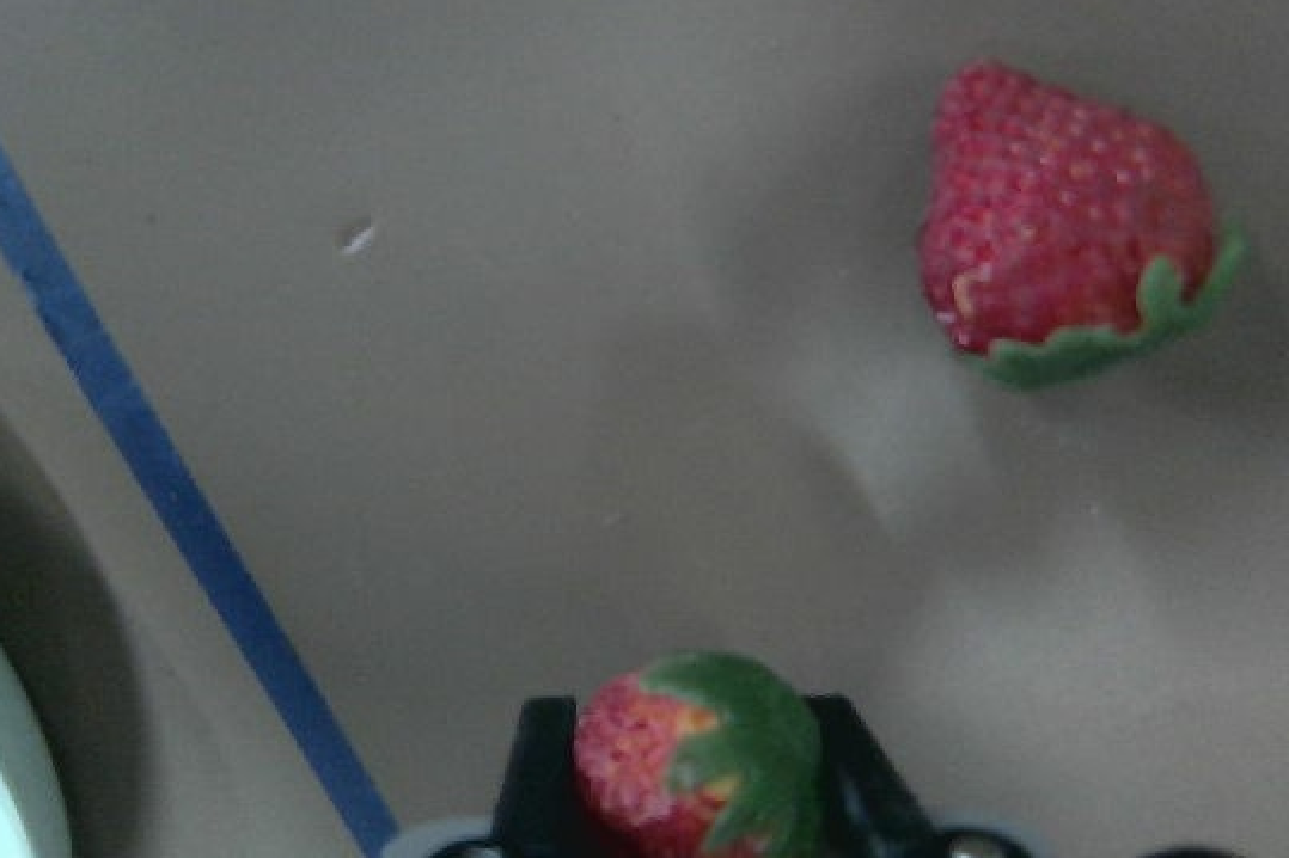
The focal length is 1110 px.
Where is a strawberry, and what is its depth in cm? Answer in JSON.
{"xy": [1074, 252], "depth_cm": 10.9}
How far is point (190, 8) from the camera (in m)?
0.15
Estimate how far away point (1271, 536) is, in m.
0.14
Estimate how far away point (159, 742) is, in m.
0.20
